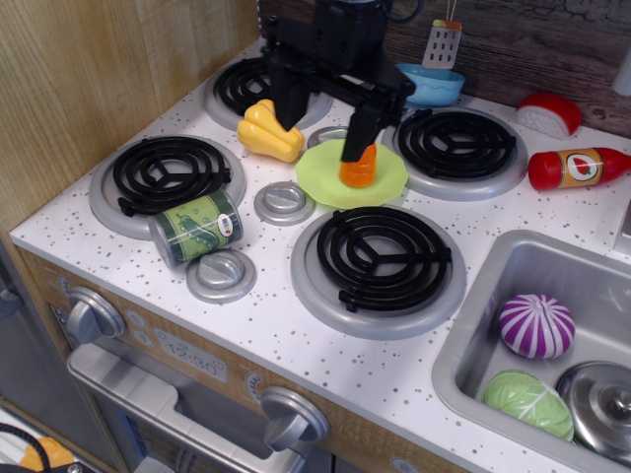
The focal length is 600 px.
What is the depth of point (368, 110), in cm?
35.2
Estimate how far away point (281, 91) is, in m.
0.379
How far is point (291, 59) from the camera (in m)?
0.373
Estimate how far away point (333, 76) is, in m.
0.369
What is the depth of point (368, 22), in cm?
33.2
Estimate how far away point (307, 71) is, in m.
0.370
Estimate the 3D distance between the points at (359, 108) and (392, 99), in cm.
2.5
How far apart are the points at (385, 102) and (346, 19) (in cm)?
5.5
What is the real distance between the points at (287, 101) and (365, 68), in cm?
6.4
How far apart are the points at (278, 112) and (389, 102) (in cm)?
7.7
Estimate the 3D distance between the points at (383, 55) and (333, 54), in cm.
3.4
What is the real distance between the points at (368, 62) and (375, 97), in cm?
2.0
